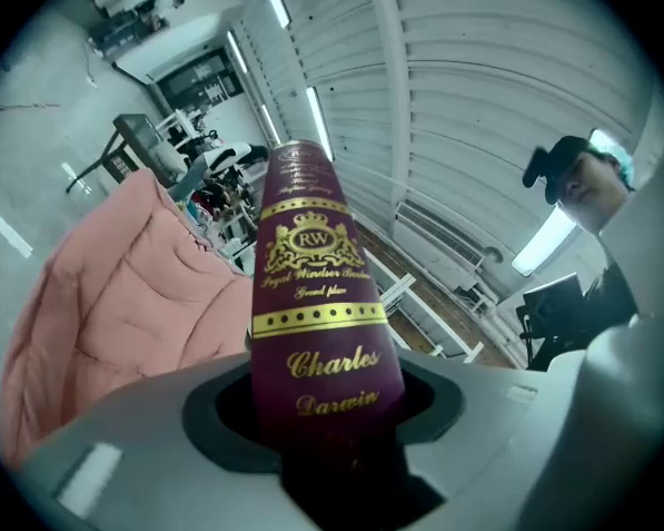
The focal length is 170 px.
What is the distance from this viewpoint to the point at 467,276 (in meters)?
1.71

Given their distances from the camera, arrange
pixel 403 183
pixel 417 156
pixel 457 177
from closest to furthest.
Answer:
pixel 457 177
pixel 417 156
pixel 403 183

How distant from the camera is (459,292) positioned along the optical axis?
2.01 metres

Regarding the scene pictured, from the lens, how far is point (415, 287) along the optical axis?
2375 mm

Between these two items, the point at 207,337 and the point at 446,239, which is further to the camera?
the point at 446,239

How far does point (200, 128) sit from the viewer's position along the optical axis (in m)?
2.52

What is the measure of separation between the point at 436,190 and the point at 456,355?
1920mm

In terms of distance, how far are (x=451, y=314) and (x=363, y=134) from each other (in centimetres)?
291.8

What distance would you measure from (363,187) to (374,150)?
90.1cm

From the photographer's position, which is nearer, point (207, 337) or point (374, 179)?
point (207, 337)

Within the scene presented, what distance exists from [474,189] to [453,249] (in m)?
0.70

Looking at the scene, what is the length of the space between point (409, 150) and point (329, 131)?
5.955 ft

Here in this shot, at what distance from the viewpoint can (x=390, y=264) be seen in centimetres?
267.5

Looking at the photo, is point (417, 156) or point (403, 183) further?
point (403, 183)

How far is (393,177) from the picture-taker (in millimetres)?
2026

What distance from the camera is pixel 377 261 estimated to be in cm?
200.2

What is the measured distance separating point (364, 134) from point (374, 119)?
0.34 m

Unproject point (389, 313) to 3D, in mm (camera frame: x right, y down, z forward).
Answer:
(783, 645, 2174)

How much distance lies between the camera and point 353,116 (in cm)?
204.0

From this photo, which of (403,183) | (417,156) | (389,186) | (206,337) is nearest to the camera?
(206,337)

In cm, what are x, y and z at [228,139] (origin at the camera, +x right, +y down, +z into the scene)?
(-318.3, -395.2, 398.4)

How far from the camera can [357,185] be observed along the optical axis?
3.22 metres

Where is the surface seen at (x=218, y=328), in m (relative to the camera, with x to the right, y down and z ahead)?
(-0.419, 0.237, 0.528)
